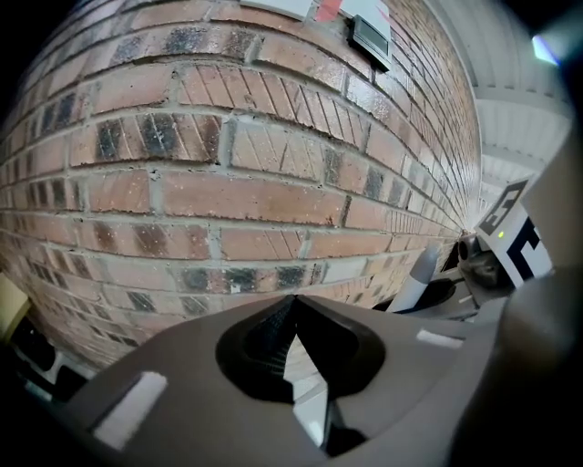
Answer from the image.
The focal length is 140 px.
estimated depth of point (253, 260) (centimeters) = 18.4
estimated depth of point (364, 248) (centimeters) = 26.7
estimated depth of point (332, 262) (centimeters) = 24.4
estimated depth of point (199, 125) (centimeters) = 10.0
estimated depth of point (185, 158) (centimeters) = 10.8
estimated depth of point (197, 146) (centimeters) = 10.8
